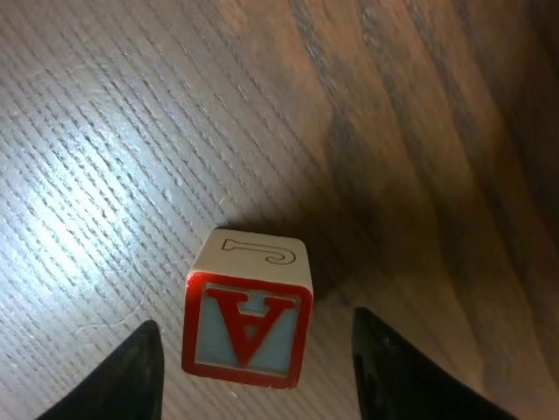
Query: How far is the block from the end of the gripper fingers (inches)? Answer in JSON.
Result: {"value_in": 0.7}
